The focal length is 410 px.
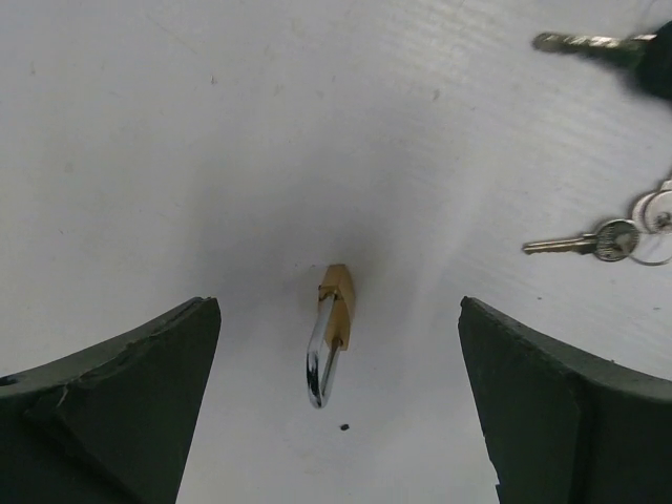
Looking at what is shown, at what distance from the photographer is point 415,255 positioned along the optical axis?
0.598 feet

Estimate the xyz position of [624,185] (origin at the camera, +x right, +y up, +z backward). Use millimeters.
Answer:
(115, 28, -162)

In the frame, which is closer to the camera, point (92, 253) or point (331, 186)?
point (331, 186)

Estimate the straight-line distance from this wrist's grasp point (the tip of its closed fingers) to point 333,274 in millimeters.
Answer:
31

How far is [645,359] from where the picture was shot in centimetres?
18.6

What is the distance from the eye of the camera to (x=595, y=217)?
16.8cm

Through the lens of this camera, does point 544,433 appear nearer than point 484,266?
Yes

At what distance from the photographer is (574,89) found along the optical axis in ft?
0.503

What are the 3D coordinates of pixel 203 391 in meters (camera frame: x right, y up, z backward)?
(-0.044, -0.044, -0.135)

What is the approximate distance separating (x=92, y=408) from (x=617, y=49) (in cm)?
19.1

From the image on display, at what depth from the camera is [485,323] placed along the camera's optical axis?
0.119m

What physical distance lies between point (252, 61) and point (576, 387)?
15.6cm

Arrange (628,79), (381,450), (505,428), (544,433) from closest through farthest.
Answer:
(544,433) < (505,428) < (628,79) < (381,450)

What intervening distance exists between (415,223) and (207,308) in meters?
0.092

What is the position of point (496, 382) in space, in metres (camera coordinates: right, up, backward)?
(0.043, -0.034, -0.111)

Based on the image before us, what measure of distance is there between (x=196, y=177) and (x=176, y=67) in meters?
0.045

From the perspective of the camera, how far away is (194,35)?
0.163m

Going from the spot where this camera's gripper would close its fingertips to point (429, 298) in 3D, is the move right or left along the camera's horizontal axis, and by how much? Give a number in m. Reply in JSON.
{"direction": "right", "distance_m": 0.043}

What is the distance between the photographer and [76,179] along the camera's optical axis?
0.189m

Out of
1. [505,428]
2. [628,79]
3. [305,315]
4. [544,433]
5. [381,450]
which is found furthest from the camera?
[381,450]

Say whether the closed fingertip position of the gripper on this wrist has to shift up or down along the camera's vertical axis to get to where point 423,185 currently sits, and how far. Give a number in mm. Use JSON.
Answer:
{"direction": "up", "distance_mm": 48}

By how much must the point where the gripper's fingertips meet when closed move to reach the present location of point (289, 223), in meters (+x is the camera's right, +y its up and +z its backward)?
(-0.021, 0.033, -0.035)

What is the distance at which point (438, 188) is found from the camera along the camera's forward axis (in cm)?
17.1

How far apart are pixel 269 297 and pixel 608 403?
0.153 m

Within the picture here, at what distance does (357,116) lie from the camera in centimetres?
16.6

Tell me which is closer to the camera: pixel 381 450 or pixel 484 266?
pixel 484 266

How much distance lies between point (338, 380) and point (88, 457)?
0.476 feet
